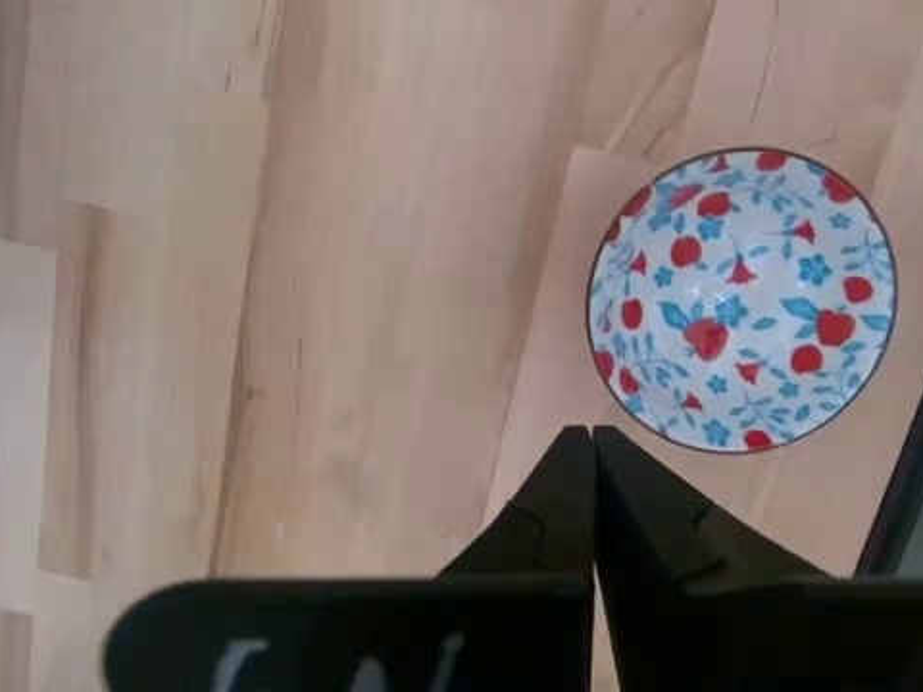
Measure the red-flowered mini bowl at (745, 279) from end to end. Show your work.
Physical size ≈ 11.9 cm
Edge pixels: (589, 299), (895, 299)
Size in pixels = 895 − 589 = 306 px
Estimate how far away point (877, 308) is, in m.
0.244
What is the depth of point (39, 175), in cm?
29.2
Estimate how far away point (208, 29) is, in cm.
27.6
